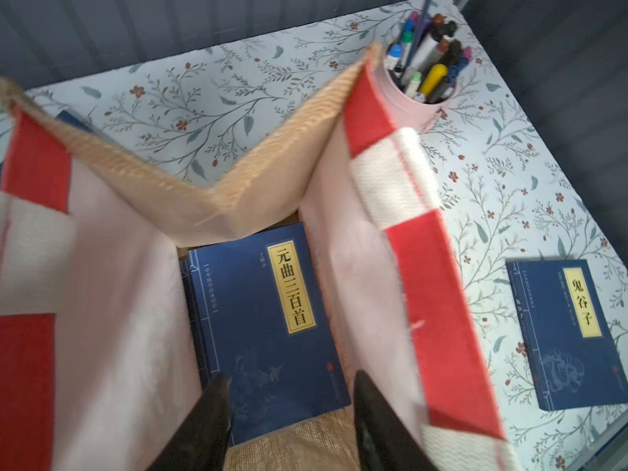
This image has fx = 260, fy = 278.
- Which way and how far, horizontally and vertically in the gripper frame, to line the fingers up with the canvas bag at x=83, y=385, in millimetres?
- To center the canvas bag at x=83, y=385 on the tool axis, the gripper moves 99 millimetres left and 30 millimetres down.
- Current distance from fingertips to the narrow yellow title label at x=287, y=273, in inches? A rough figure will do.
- The narrow yellow title label at x=287, y=273 sits 8 inches from the gripper's fingertips.
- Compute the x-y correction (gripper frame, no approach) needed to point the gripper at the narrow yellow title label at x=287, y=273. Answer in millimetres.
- The sideways and vertical offset from the gripper's axis to the narrow yellow title label at x=287, y=273 is 1 millimetre left and 82 millimetres down.
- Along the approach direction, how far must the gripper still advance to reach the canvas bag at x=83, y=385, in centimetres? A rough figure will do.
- Only counting the approach direction, the canvas bag at x=83, y=385 is forward of the fingertip plane by 2 centimetres.
